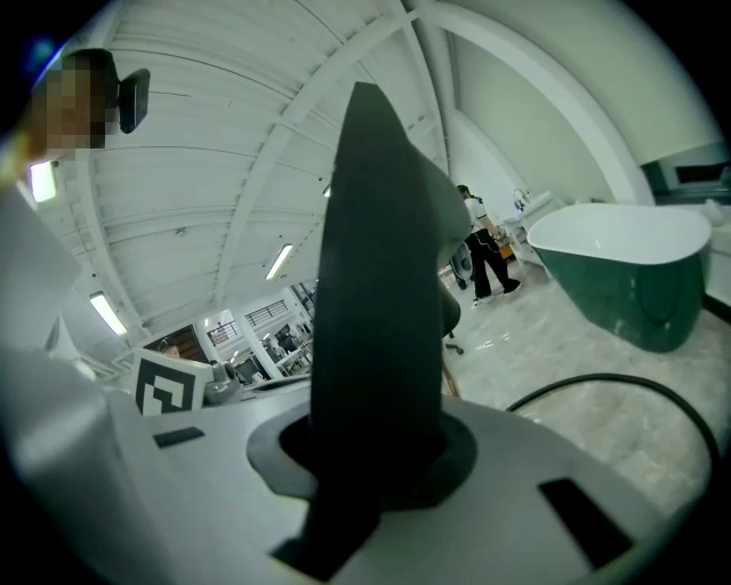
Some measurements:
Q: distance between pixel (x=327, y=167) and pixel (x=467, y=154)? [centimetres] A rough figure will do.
250cm
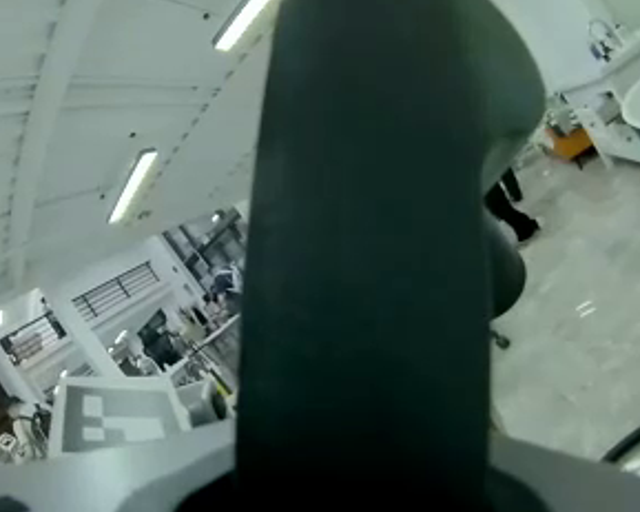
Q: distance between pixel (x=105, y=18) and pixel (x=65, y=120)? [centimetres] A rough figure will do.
94cm
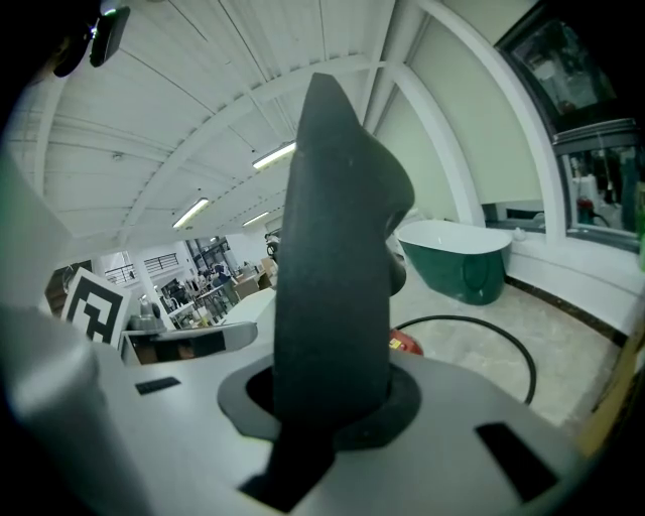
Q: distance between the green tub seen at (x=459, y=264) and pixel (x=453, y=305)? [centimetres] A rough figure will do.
42cm
